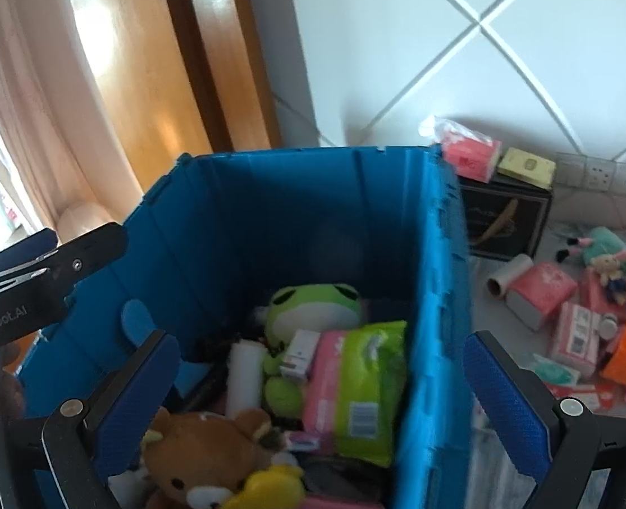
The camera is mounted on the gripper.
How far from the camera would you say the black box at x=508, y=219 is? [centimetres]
56.5 centimetres
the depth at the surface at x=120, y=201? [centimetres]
124.9 centimetres
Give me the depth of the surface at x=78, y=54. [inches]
31.8 inches
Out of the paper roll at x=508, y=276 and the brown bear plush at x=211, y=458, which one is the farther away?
the paper roll
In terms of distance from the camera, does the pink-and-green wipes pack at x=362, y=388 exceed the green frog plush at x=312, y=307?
no
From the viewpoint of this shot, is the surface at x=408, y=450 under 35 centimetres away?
yes
